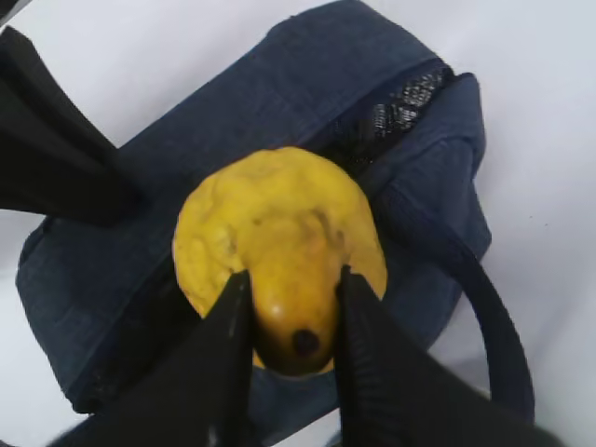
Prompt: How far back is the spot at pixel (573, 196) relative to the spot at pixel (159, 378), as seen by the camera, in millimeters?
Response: 261mm

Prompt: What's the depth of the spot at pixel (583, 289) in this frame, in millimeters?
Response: 308mm

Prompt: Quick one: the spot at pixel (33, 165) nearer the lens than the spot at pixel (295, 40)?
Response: yep

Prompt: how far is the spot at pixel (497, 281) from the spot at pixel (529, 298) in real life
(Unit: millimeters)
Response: 22mm

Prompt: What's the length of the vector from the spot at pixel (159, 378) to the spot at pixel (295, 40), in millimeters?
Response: 170mm

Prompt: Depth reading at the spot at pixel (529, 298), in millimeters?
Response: 314mm

